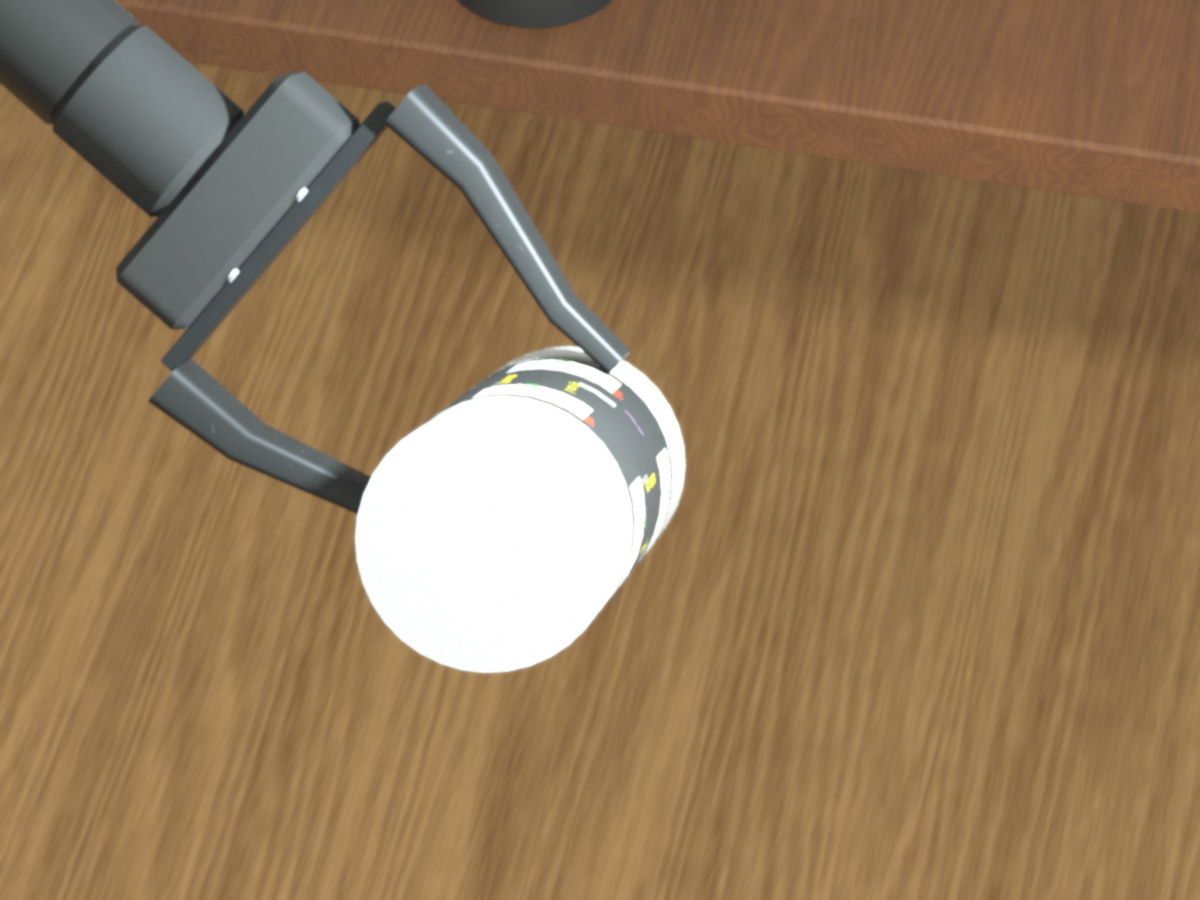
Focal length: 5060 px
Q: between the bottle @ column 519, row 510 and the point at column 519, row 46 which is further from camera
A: The point at column 519, row 46.
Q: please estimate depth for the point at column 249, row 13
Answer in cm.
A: 209 centimeters.
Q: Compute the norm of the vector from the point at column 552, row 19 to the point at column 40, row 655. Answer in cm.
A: 99 centimeters.
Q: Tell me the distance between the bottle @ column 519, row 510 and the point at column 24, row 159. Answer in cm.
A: 185 centimeters.
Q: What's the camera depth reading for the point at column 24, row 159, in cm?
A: 326 centimeters.
